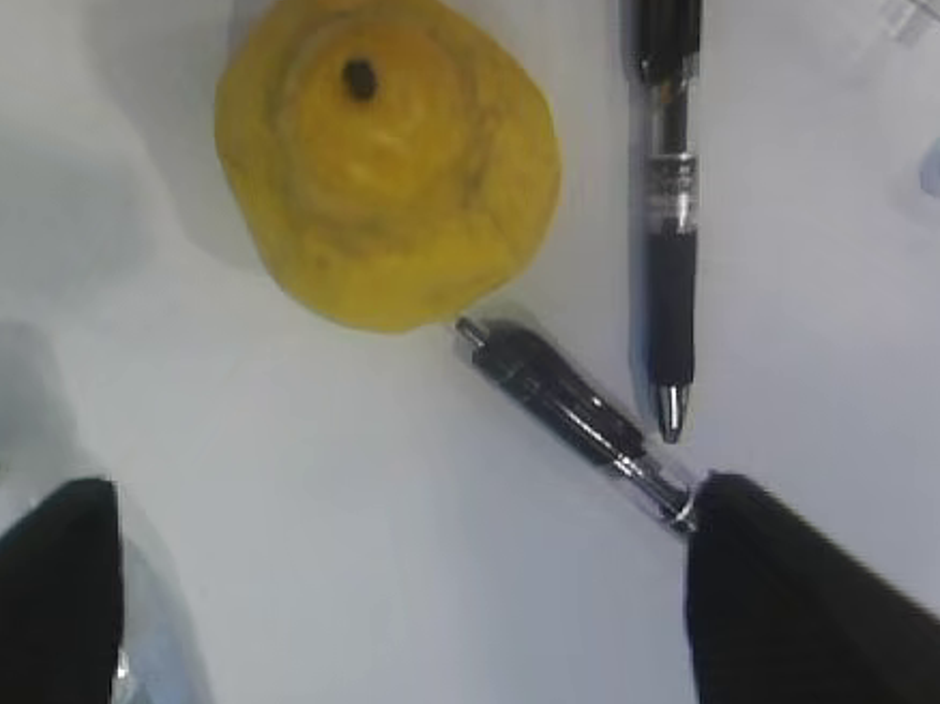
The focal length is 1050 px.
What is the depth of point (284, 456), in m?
0.26
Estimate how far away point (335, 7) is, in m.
0.20
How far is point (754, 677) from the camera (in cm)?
10.1
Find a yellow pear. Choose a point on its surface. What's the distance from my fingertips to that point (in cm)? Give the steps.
Where the fingertips would meet: at (406, 553), depth ~ 12.0 cm
Yellow pear: at (389, 147), depth ~ 17.0 cm
Ahead = object depth - fingertip depth = 17.0 - 12.0 = 5.0 cm
Right of the fingertips ~ -0.2 cm
Down from the fingertips ~ -5.2 cm
Straight-line distance = sqrt(ahead**2 + right**2 + down**2) = sqrt(5.0**2 + (-0.2)**2 + (-5.2)**2) = 7.2 cm
